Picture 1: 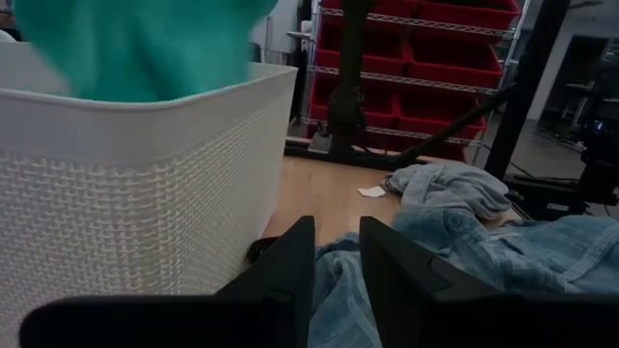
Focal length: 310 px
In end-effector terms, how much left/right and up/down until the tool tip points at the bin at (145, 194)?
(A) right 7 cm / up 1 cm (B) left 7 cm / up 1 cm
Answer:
B
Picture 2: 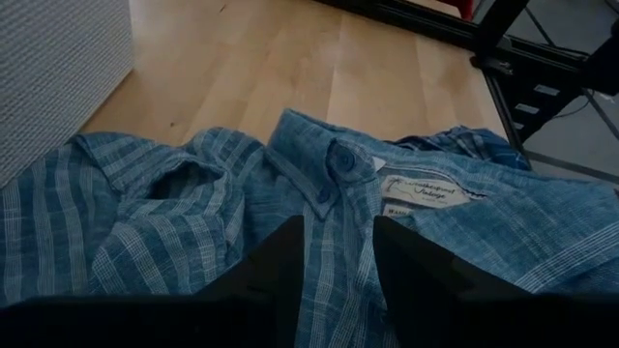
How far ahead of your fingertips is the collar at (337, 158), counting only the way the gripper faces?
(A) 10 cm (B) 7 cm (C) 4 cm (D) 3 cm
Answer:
B
